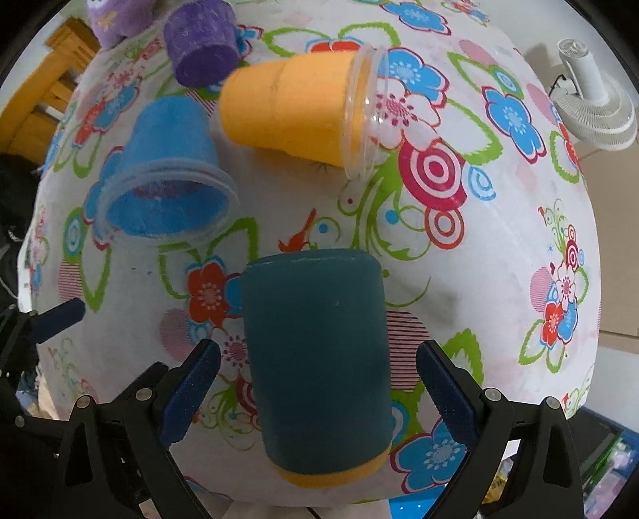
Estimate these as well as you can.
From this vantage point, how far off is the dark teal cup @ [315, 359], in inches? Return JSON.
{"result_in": 3.5}

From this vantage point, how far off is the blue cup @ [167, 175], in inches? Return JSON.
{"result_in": 3.1}

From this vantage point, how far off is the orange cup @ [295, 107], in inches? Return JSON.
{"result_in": 3.6}

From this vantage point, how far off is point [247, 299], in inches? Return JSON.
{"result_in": 3.9}

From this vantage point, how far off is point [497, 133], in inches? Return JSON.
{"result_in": 5.6}

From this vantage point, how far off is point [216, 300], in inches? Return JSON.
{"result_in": 5.8}

